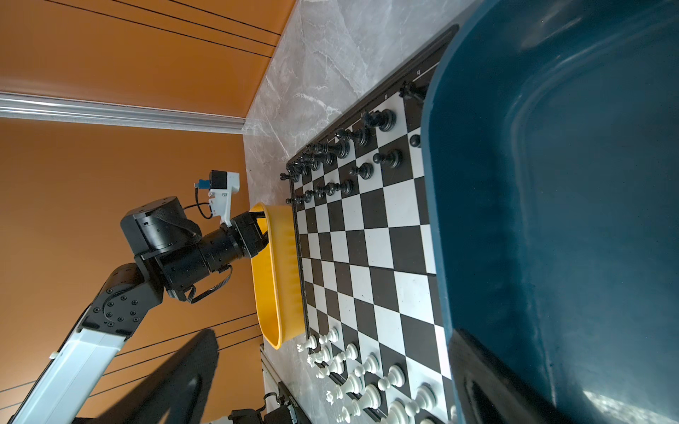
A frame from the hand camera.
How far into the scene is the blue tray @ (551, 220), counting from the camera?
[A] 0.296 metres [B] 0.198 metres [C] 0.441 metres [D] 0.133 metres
[D] 0.133 metres
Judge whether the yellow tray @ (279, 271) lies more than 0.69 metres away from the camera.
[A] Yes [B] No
[B] No
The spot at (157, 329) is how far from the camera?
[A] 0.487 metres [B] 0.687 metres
[B] 0.687 metres
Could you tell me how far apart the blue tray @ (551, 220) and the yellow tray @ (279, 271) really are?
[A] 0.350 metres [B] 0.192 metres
[A] 0.350 metres
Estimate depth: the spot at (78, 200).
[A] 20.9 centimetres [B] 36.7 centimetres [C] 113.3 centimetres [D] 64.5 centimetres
[D] 64.5 centimetres
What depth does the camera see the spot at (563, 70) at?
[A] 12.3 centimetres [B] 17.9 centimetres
[A] 12.3 centimetres
